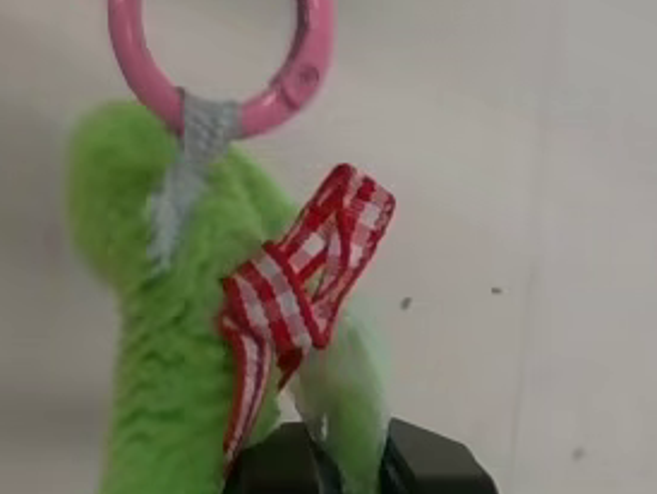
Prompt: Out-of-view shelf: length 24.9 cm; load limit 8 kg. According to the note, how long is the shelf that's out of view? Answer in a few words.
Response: 24.9 cm

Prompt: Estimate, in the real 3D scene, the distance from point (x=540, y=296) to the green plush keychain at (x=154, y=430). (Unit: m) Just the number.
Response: 0.279

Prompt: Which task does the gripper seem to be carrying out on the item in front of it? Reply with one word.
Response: Grasping

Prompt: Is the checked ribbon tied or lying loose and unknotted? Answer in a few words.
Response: Tied in a knot

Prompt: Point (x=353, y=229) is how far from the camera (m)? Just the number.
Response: 0.095

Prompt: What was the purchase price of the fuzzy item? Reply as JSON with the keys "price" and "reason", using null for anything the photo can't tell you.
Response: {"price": null, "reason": "The photo doesn't show what it cost."}

